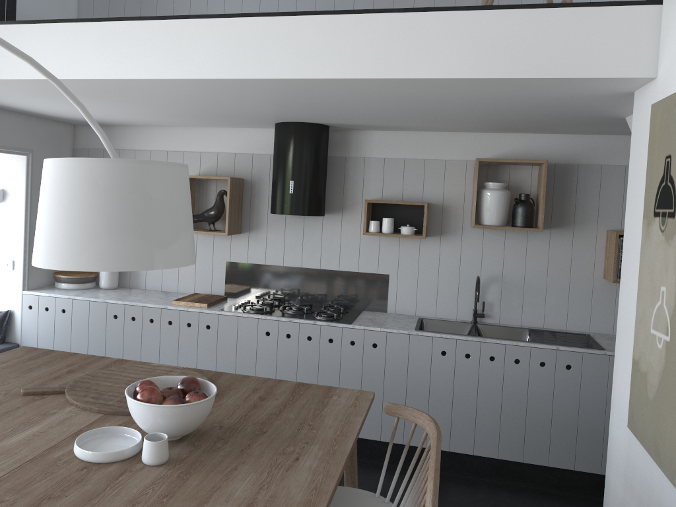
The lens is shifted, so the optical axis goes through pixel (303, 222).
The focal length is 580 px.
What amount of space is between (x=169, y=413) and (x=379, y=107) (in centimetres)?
215

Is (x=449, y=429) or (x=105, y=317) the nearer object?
(x=449, y=429)

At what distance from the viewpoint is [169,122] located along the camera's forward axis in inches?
183

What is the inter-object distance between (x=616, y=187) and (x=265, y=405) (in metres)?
3.05

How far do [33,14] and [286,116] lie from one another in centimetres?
162

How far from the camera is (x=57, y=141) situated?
496 centimetres

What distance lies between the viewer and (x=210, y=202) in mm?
4848

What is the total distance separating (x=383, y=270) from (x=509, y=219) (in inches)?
39.3

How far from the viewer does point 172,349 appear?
14.2 ft

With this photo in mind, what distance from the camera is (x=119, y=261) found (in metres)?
1.49

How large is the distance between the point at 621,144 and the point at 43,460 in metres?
3.99

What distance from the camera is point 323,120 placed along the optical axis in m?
4.07

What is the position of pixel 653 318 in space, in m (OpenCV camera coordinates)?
(1.20, 0.33, 2.01)

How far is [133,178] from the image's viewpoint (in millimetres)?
1509

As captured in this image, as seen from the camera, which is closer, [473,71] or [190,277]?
[473,71]

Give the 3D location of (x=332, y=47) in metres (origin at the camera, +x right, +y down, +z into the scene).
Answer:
(0.12, -0.79, 2.63)

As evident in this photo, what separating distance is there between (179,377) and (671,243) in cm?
176

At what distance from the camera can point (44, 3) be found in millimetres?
3089

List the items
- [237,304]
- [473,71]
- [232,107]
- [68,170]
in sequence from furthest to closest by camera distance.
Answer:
[237,304] > [232,107] > [473,71] > [68,170]

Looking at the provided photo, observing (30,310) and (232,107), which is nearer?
(232,107)

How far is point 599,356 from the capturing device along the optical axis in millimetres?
3614

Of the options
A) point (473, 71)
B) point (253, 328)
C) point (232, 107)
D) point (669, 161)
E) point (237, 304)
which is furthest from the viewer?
point (237, 304)

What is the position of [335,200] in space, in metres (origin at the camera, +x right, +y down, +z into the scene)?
(0.24, -0.17, 4.58)
